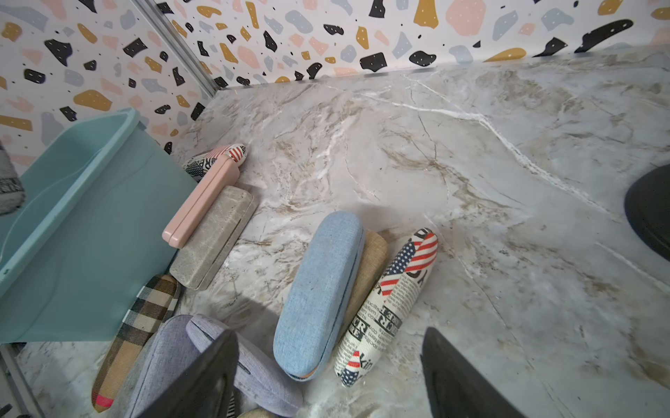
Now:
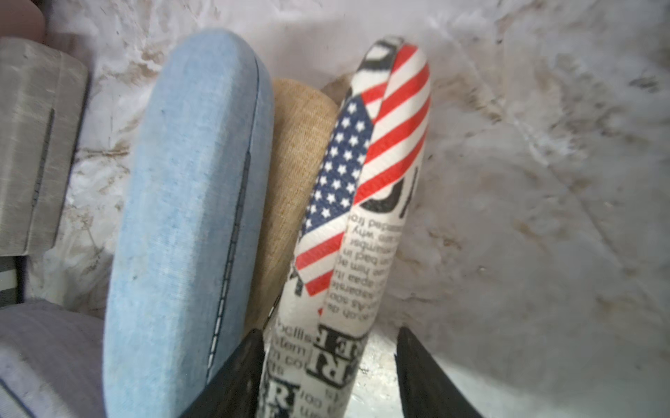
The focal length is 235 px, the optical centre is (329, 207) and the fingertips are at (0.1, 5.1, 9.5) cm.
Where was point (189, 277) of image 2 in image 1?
[336, 289]
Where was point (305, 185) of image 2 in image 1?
[372, 270]
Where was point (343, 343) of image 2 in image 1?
[389, 315]
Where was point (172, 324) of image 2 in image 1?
[328, 305]
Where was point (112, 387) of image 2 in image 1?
[292, 331]
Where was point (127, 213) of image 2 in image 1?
[305, 267]
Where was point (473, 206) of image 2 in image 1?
[444, 292]
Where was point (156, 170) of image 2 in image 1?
[326, 253]
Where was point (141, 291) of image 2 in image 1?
[315, 293]
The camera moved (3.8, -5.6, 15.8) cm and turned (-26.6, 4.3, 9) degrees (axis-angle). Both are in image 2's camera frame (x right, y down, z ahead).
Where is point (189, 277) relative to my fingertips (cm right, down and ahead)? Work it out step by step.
In image 1: (336, 289)
Lens distortion: small
With the camera's turn undone = (336, 289) rotated by (26.6, -4.3, -9) degrees = (322, 176)
Shift in x = 322 - 189 = 133 px
Pixels from centre = 322 - 329 = -7 px
Depth = (focal length × move right - pixels from centre × move ahead) / shift = (235 × 3.8 - (-7) × 15.8) / 133 = (893 - (-110.6)) / 133 = 1003.6 / 133 = 7.5 cm
Right of the camera = (x - centre x) × depth / focal length = (189 - 329) × 7.5 / 235 = -4.5 cm
Down from the camera = (y - centre y) × depth / focal length = (277 - 207) × 7.5 / 235 = 2.2 cm
From the fingertips = (right, down, depth) - fingertips = (-4.5, 2.2, 7.5) - (0.1, 5.1, 9.5) = (-4.6, -2.9, -2.0) cm
Between the fingers? no
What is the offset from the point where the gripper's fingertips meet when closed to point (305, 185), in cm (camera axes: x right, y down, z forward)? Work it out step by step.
In image 1: (372, 270)
Lens distortion: small
With the camera's turn undone = (372, 270) rotated by (26.6, -4.3, -9) degrees = (354, 153)
Shift in x = 354 - 305 = 49 px
Pixels from centre = 354 - 329 = 25 px
Depth = (focal length × move right - pixels from centre × move ahead) / shift = (235 × 3.8 - 25 × 15.8) / 49 = (893 - 395) / 49 = 498 / 49 = 10.2 cm
Right of the camera = (x - centre x) × depth / focal length = (305 - 329) × 10.2 / 235 = -1.0 cm
Down from the camera = (y - centre y) × depth / focal length = (185 - 207) × 10.2 / 235 = -1.0 cm
From the fingertips = (right, down, depth) - fingertips = (-1.0, -1.0, 10.2) - (0.1, 5.1, 9.5) = (-1.1, -6.1, 0.7) cm
Between the fingers? no
